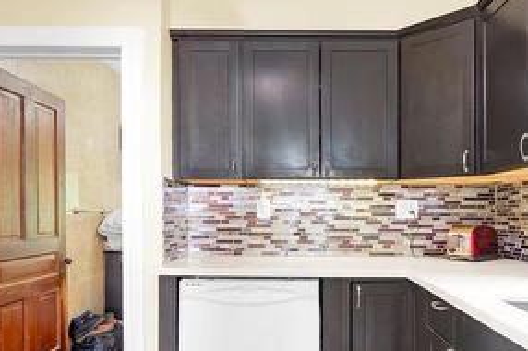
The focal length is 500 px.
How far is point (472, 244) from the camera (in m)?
2.73
